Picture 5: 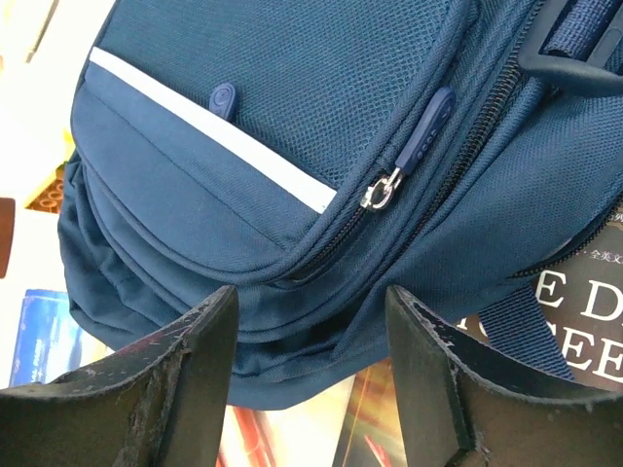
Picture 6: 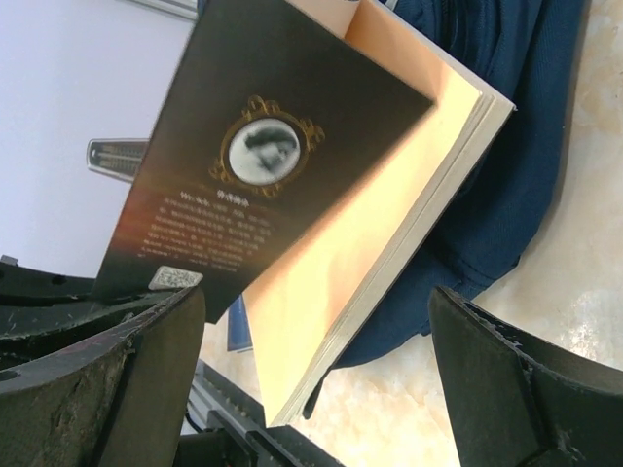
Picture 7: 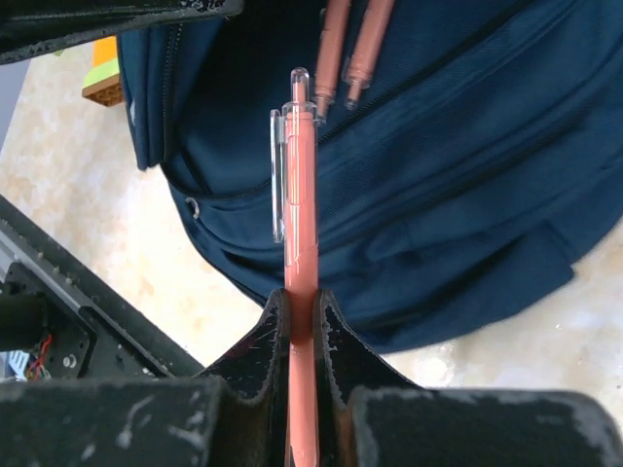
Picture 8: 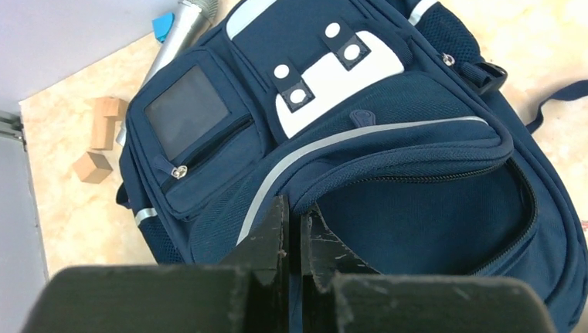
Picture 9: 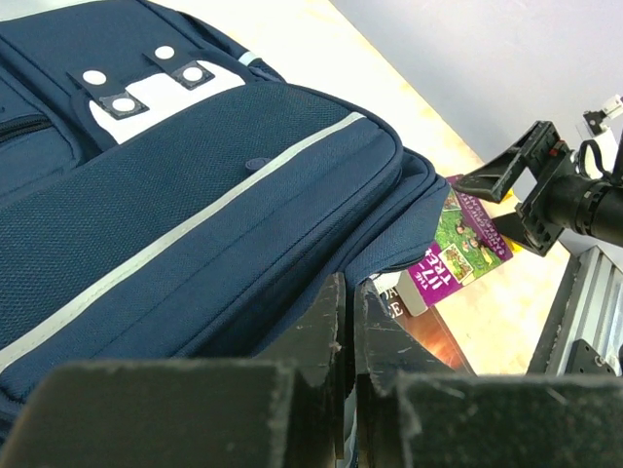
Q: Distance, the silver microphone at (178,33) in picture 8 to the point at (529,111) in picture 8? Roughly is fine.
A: I'd say 43 centimeters.
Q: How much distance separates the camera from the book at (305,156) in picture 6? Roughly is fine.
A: Its depth is about 17 centimeters.
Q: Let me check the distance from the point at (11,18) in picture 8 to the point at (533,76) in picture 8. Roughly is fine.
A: Estimated: 61 centimeters.
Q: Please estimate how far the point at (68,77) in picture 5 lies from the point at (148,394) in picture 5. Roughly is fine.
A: Roughly 48 centimeters.
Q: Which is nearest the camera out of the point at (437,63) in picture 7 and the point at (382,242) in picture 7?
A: Should be the point at (437,63) in picture 7.
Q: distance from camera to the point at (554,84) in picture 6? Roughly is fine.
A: Estimated at 17 centimeters.
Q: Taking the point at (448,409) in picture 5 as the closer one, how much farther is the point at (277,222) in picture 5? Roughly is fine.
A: That's about 8 centimeters.
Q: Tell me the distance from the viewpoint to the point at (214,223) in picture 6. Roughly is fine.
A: 20 centimeters or so.
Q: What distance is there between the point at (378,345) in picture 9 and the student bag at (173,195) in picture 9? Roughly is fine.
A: Straight line: 17 centimeters.
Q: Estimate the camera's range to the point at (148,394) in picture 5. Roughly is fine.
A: I'd say 7 centimeters.
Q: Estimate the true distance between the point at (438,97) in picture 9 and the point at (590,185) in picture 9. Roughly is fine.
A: Close to 36 centimeters.
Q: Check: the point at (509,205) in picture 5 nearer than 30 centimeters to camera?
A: Yes
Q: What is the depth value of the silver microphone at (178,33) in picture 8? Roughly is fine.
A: It's about 44 centimeters away.
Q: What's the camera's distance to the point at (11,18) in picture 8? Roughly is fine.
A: Roughly 40 centimeters.
